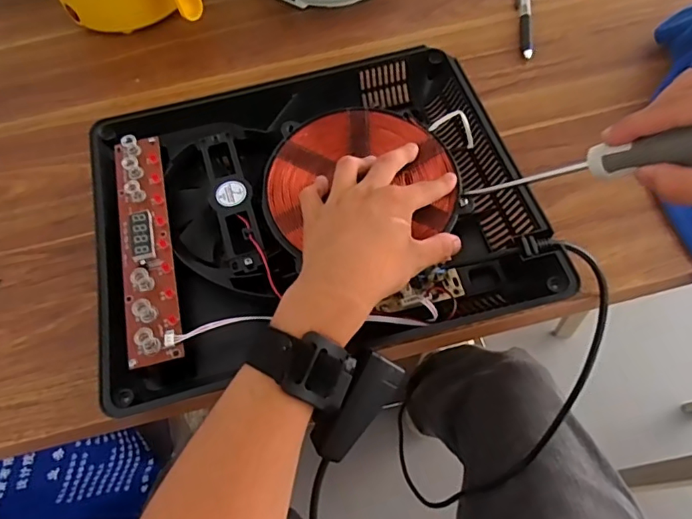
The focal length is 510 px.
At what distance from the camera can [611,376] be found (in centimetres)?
114.8

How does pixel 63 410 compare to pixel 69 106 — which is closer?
pixel 63 410

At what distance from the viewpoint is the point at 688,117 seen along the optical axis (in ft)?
0.888

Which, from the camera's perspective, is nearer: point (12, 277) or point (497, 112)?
point (12, 277)

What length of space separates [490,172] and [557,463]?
1.007 ft

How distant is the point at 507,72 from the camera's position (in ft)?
1.795

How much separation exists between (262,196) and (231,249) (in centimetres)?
5.3

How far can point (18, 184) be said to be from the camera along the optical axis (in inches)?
19.37

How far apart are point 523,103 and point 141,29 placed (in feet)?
1.455

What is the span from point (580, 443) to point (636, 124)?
38.8cm

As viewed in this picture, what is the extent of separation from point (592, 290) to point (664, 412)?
0.875 m

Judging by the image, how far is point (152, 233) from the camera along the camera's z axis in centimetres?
39.9

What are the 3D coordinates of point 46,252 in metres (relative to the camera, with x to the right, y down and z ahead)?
(-0.276, -0.007, 0.454)

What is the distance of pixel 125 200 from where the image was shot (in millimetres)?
418

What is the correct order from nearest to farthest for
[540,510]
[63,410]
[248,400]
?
[248,400], [63,410], [540,510]

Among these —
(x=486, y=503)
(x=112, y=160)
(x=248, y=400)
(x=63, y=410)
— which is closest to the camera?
(x=248, y=400)

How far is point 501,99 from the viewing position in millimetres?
525

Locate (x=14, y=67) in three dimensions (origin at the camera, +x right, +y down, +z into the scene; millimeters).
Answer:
(-392, -226, 578)

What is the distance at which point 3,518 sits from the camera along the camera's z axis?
798 mm

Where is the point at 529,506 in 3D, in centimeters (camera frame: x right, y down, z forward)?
(17.8, 24.2, 51.5)

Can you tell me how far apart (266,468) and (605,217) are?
357 millimetres

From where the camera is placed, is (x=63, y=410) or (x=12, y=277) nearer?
(x=63, y=410)

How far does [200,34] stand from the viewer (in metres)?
0.587
